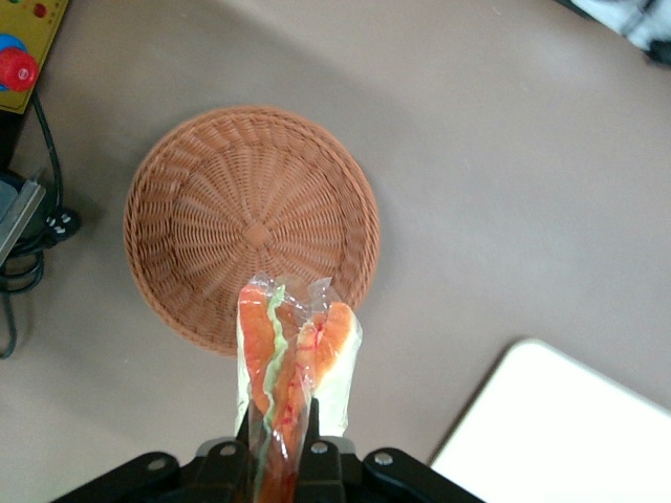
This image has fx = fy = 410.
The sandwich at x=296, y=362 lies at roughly 16.1 centimetres from the camera.
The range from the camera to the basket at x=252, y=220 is 48.9 centimetres.
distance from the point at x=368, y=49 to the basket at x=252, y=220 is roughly 24.4 centimetres
